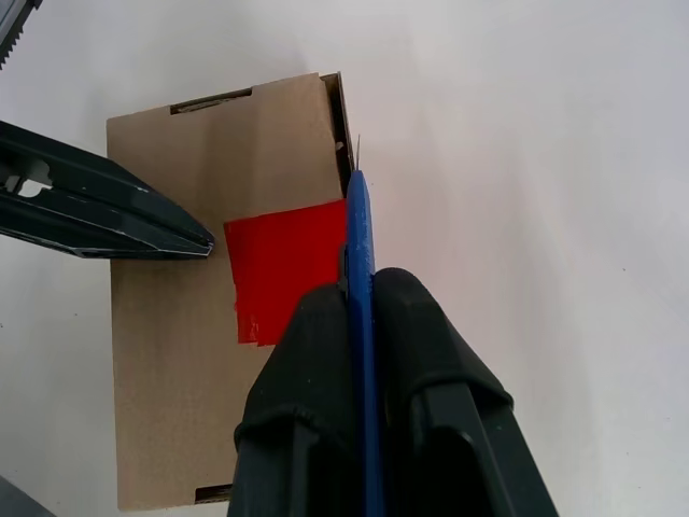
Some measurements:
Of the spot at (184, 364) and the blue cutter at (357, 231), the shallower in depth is the blue cutter at (357, 231).
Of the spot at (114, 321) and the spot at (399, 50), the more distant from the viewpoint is the spot at (399, 50).
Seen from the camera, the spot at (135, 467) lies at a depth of 0.128 meters.
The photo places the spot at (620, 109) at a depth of 0.209 meters.
